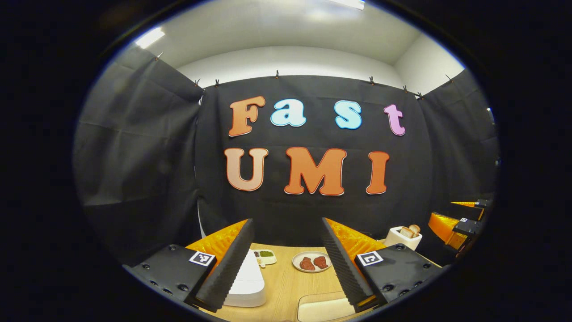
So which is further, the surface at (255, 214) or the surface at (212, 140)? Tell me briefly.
The surface at (212, 140) lies farther out.
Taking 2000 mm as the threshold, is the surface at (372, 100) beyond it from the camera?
no
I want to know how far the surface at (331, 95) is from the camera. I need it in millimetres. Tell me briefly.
The surface at (331, 95) sits about 890 mm away.
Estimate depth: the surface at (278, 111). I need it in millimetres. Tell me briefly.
968 mm.
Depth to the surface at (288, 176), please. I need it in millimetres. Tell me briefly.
Somewhere near 887 mm.
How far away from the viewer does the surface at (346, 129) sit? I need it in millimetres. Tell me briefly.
Maybe 824 mm.
